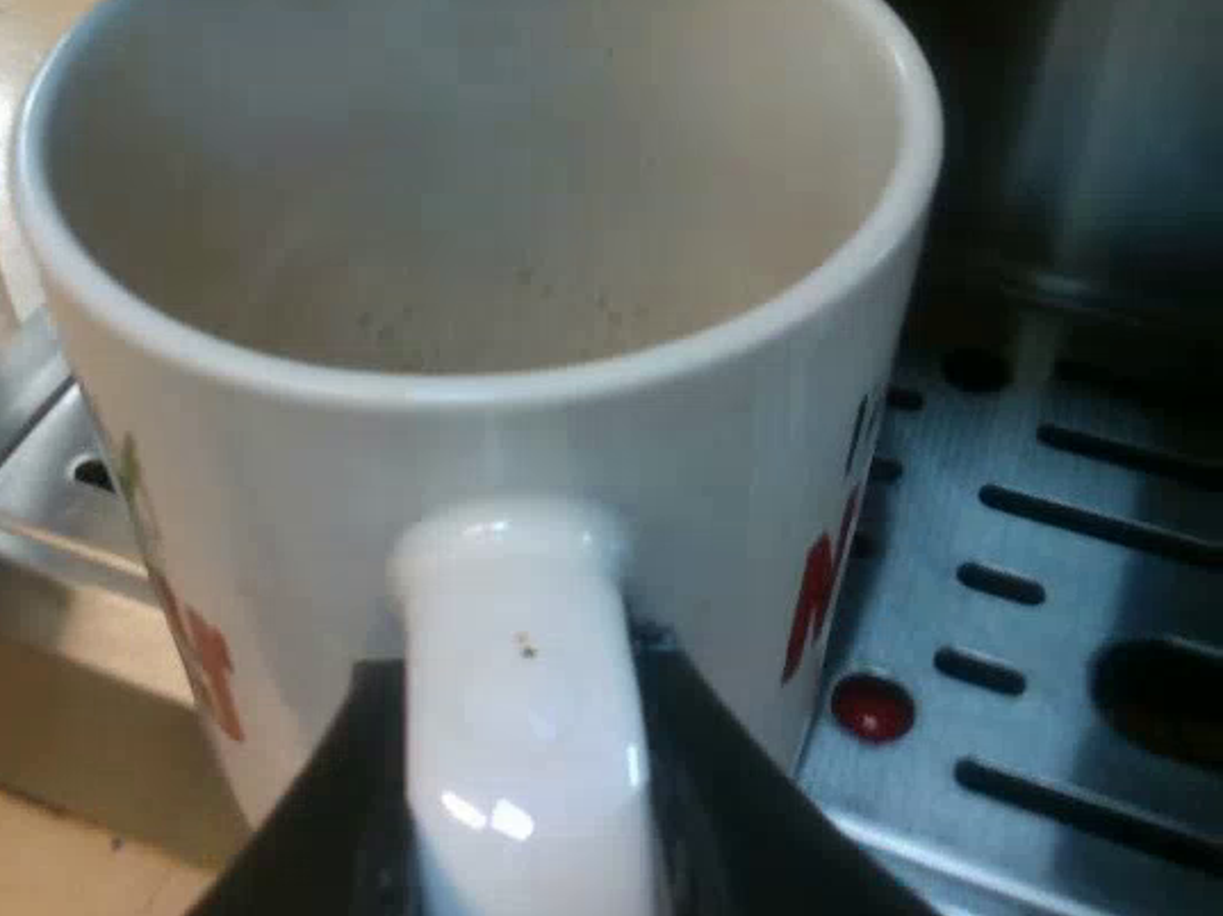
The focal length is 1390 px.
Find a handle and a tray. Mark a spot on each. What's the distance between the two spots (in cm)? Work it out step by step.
Handle: at (527, 730), depth ≈ 8.8 cm
Tray: at (1044, 618), depth ≈ 19.7 cm
Gap in the image plane ≈ 7.4 cm
Depth gap = 19.7 - 8.8 = 10.9 cm
Straight-line distance = √(gap in the image plane² + depth gap²) = √(7.4² + 10.9²) = 13.2 cm
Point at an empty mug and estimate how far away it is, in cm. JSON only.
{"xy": [449, 210], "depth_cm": 17.0}
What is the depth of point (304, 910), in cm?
7.2
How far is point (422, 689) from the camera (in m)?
0.09
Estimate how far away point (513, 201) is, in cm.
16.9
